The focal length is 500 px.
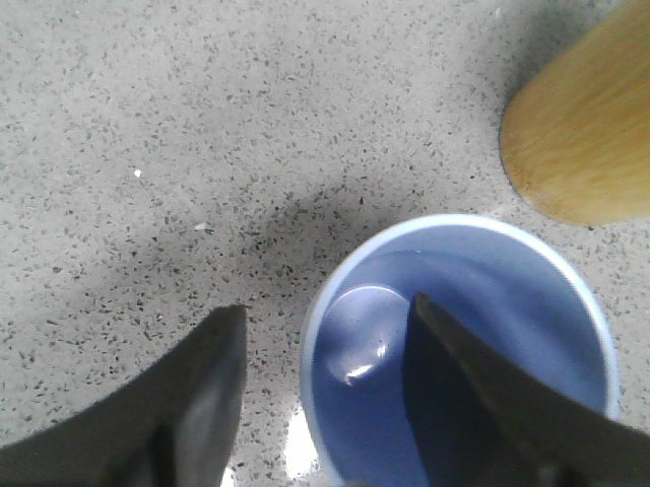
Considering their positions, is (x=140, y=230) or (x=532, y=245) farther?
(x=140, y=230)

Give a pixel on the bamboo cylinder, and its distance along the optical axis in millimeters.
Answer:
(585,132), 179 millimeters

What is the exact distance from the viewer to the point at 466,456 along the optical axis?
0.278 ft

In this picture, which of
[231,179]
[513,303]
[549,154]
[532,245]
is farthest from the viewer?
[231,179]

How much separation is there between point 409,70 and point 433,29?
0.082ft

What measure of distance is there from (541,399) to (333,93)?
7.31 inches

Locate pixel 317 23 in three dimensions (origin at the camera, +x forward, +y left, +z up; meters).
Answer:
(0.242, 0.004, 0.095)

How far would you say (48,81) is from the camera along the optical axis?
0.222 metres

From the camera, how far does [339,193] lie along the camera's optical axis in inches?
9.07

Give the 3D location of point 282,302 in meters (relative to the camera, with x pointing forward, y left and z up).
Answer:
(0.220, 0.019, -0.036)

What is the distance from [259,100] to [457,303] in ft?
0.419

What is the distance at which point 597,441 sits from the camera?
2.58 inches

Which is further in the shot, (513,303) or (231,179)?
(231,179)

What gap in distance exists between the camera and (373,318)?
21.9 centimetres

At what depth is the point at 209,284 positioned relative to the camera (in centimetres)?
21.7

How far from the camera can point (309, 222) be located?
0.743 feet

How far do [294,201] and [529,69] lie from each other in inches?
5.36

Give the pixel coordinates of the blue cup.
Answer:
(486, 295)

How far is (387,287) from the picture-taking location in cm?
21.9
